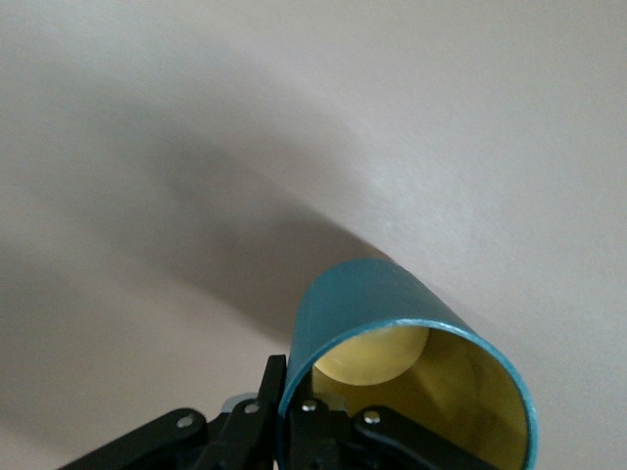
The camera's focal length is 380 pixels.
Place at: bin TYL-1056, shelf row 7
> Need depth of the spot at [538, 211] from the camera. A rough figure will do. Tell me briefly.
The depth is 21 centimetres.
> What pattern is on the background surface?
None, it's plain with soft shadows
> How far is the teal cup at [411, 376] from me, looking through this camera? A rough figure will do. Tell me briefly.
That's 19 centimetres.
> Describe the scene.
A black gripper holds a blue-teal cup with a yellowish inside near the bottom of the view. Behind it is a plain, pale surface with a soft, dark shadow stretching to the upper left.
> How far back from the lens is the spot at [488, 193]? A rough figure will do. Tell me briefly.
About 20 centimetres.
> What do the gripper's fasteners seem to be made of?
Shiny metal
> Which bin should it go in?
It should go in bin TYL-1056.
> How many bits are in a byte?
Eight bits
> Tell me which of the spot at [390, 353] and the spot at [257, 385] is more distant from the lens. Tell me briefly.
The spot at [257, 385].
